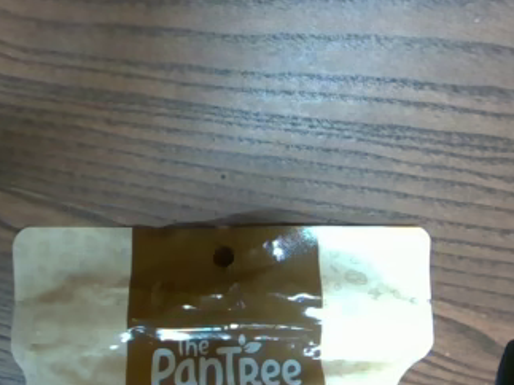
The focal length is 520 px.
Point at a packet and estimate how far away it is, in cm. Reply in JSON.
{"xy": [220, 344], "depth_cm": 18.7}
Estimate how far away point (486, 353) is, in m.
0.213
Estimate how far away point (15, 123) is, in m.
0.183
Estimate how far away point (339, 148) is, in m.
0.192
